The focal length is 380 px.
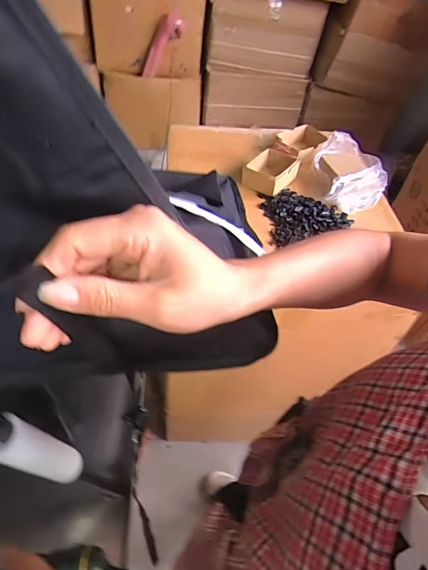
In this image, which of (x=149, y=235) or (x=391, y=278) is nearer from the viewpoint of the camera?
(x=149, y=235)

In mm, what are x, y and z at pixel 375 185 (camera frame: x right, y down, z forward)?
(414, -254, 994)

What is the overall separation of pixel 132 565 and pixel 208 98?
263.1cm

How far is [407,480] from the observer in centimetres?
21.2

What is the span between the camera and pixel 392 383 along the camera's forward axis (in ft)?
0.93

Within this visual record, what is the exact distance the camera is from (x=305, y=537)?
245 millimetres

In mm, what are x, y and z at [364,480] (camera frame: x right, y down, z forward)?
(93, 121, 232)

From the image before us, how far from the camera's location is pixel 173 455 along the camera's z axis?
1349 millimetres

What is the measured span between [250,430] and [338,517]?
121.0 cm

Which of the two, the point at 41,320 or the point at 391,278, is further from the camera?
the point at 391,278

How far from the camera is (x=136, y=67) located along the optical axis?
246.2 centimetres

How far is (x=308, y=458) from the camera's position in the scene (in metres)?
0.35

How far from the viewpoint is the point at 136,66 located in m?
2.45

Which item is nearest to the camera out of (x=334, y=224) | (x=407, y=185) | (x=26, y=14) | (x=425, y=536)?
(x=26, y=14)

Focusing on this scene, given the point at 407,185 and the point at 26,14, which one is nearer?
the point at 26,14

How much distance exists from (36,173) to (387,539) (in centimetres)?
27.2

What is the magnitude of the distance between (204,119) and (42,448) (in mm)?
2698

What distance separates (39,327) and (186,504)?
1378 mm

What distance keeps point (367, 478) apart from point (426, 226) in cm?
189.6

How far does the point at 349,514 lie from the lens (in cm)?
23.0

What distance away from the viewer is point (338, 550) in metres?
0.22

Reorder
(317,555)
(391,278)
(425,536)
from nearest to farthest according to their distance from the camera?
(425,536)
(317,555)
(391,278)

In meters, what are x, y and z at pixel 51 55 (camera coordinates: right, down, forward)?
(-0.069, -0.097, 0.165)
